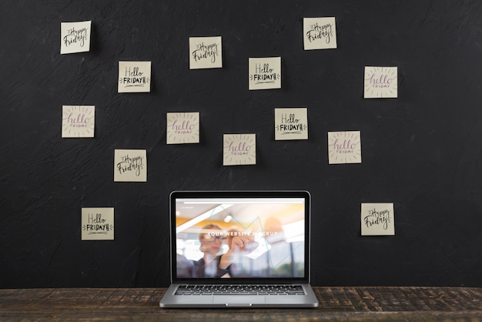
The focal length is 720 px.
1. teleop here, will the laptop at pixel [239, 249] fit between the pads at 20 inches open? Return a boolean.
True
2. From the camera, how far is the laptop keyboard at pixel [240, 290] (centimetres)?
154.1 centimetres.
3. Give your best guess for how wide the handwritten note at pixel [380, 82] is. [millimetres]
75 millimetres.
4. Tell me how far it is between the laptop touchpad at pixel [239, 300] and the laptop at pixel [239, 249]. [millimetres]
128 millimetres.
